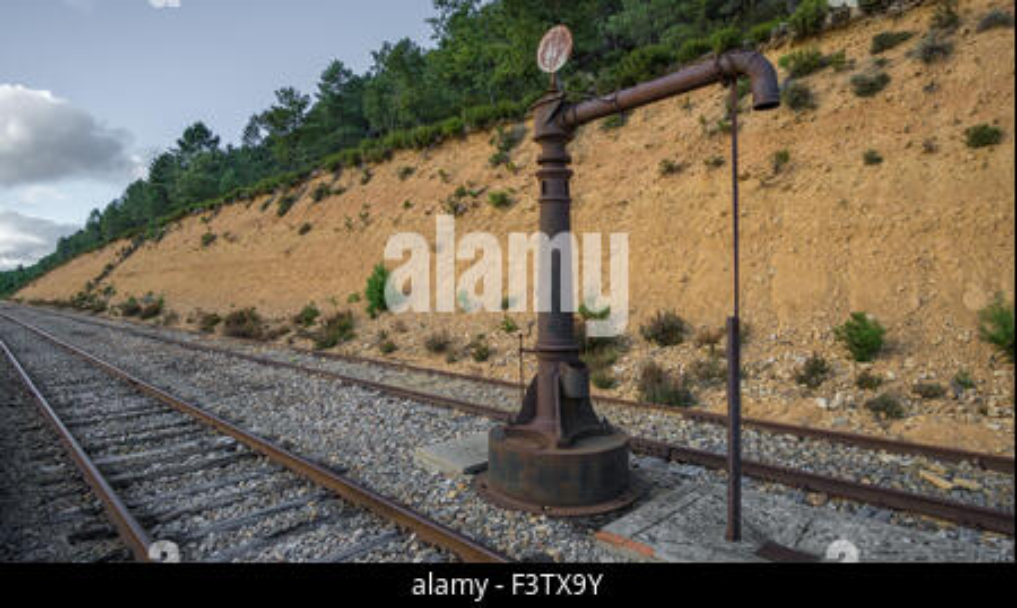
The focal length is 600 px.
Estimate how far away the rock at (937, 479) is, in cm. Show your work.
Opposite edges: (919, 470), (952, 488)
Physical span ≈ 33.9 cm
Span in pixels = √((952 − 919)² + (488 − 470)²) = 38 px
Depth = focal length × physical span ÷ span in pixels = 600 × 33.9 ÷ 38 = 535.3 cm
